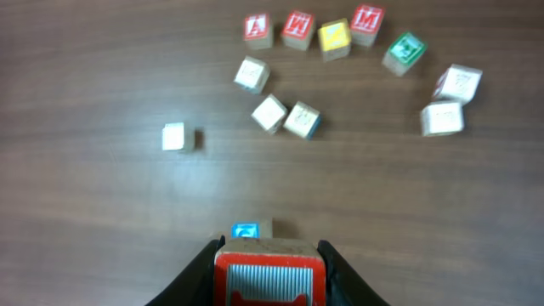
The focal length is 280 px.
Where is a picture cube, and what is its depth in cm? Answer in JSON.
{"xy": [405, 52], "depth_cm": 30.3}
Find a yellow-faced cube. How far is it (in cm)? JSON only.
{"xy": [335, 37], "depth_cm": 32.3}
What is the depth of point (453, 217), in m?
0.303
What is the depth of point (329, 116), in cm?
34.5
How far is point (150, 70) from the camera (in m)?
0.415
